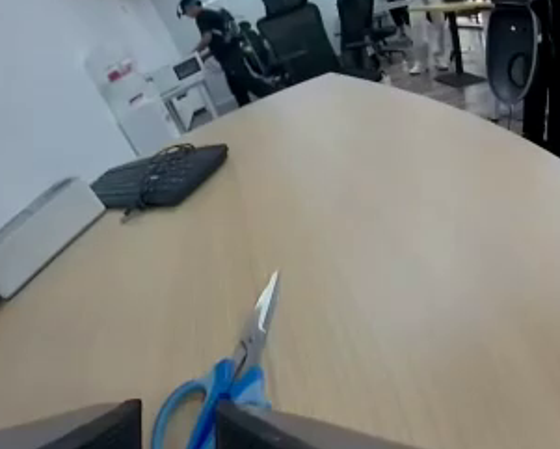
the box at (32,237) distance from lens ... 33.8 cm
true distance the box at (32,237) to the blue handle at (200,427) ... 43.0 cm
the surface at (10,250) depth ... 30.7 cm
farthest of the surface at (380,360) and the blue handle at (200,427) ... the surface at (380,360)
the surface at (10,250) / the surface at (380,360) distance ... 50.2 cm
